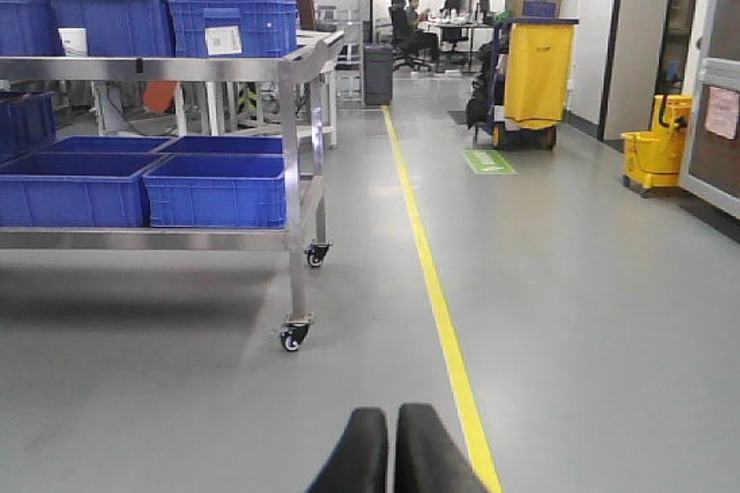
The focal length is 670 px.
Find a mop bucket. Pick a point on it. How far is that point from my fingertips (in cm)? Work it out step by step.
Where the fingertips would meet: pixel (397, 450), depth ≈ 12.0 cm
Mop bucket: pixel (650, 157), depth ≈ 386.1 cm
Ahead = object depth − fingertip depth = 386.1 − 12.0 = 374.1 cm
Right of the fingertips ≈ 145.9 cm
Down from the fingertips ≈ -75.7 cm
Distance = √(ahead² + right² + down²) = √(374.1² + 145.9² + (-75.7)²) = 408.6 cm
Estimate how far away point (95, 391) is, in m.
1.91
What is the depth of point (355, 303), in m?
2.49
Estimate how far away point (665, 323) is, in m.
2.40
